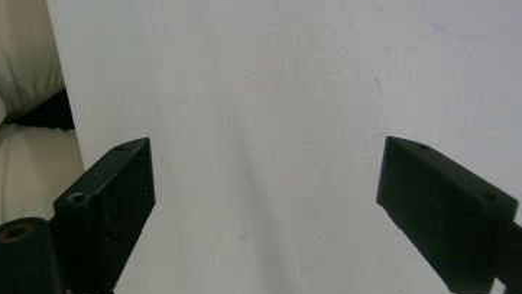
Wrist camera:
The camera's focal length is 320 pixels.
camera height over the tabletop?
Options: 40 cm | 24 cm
24 cm
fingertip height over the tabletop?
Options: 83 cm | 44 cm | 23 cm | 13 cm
13 cm
